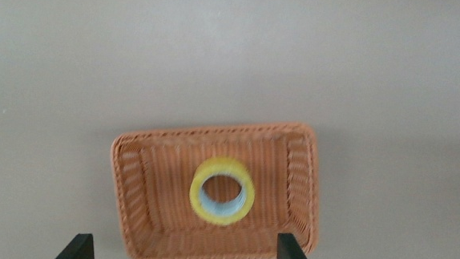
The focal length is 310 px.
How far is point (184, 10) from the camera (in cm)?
53.7
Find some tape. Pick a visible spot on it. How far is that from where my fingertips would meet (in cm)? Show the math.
Where the fingertips would meet: at (186, 240), depth ≈ 16.4 cm
Tape: at (220, 213), depth ≈ 55.2 cm
Ahead = object depth - fingertip depth = 55.2 - 16.4 = 38.8 cm
Right of the fingertips ≈ 3.7 cm
Down from the fingertips ≈ 9.9 cm
Straight-line distance = √(ahead² + right² + down²) = √(38.8² + 3.7² + 9.9²) = 40.2 cm
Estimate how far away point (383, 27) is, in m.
0.53
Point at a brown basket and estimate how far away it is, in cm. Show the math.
Position in the image: (156, 163)
Opposite edges: (117, 199), (317, 188)
Span in pixels = √((317 - 117)² + (199 - 188)²) = 200 px
Real span ≈ 34.3 cm
Distance = focal length × real span / span in pixels = 310 × 34.3 / 200 = 53.2 cm
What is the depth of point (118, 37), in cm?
54.8
